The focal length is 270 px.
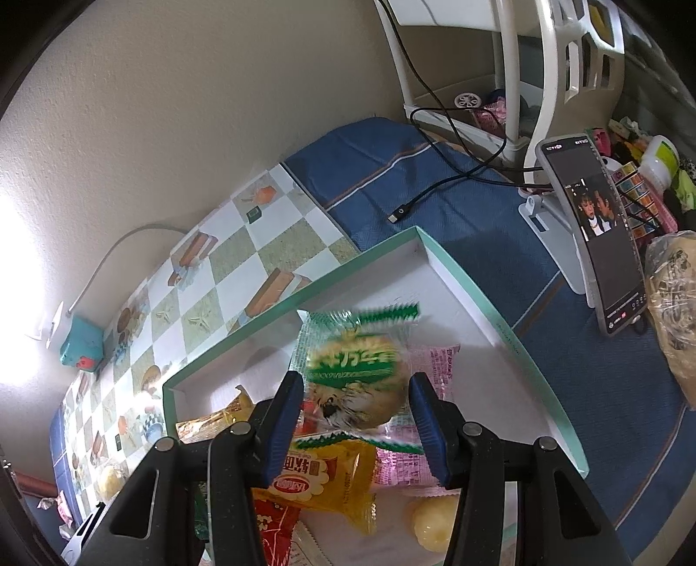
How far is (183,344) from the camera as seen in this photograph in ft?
0.891

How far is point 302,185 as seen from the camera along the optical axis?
0.329 m

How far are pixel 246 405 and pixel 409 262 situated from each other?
0.180 m

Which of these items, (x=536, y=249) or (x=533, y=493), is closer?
(x=533, y=493)

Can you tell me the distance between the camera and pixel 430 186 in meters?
0.260

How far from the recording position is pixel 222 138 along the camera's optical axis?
0.989 ft

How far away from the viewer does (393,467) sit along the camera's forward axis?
13.3 centimetres

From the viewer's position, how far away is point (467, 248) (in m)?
0.222

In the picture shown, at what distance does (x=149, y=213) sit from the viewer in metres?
0.309

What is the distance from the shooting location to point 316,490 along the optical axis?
0.127 meters

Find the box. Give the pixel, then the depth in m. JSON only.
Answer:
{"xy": [479, 296], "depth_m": 0.173}

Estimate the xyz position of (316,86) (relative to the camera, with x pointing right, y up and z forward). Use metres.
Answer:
(-0.057, 0.343, 0.310)

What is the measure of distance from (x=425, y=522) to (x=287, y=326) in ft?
0.624

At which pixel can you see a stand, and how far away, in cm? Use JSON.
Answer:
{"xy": [557, 244], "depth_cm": 19.3}

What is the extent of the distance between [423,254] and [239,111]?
1.096ft

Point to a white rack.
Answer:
(522, 65)

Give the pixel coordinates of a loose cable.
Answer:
(398, 213)

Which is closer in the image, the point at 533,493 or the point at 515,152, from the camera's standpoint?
the point at 533,493

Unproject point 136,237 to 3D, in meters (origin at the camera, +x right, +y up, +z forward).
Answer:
(-0.351, 0.112, 0.317)

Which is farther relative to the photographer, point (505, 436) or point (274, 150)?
point (274, 150)

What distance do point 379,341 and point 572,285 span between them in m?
0.183
